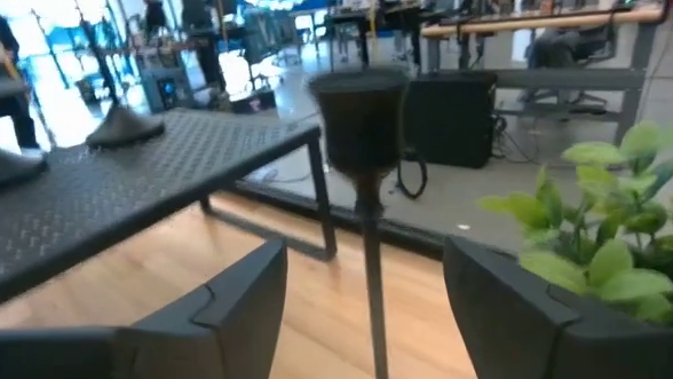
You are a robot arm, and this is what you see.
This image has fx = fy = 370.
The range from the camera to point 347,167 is eleven centimetres.
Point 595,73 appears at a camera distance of one hundred ninety-nine centimetres.
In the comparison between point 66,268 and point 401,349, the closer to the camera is point 66,268.
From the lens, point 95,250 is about nineteen centimetres away.
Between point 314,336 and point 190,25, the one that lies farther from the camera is point 190,25.
